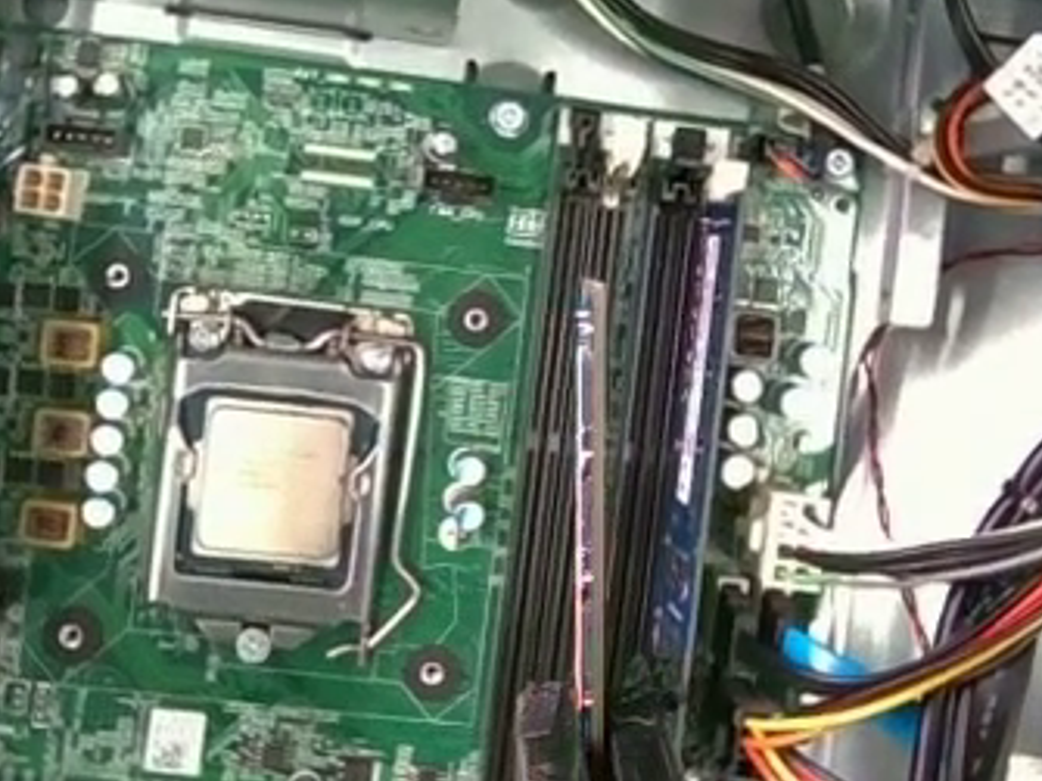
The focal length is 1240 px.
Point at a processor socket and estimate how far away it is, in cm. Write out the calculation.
Position in the image: (290, 427)
Endpoints: (273, 635), (297, 300)
Span in the image = sqrt((297 - 273)**2 + (635 - 300)**2) = 336 px
Physical span ~ 7.0 cm
Distance = focal length * physical span / span in the image = 1240 * 7.0 / 336 = 25.8 cm
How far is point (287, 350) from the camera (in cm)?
25.6
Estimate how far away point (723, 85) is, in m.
0.275
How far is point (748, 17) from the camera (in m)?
0.281
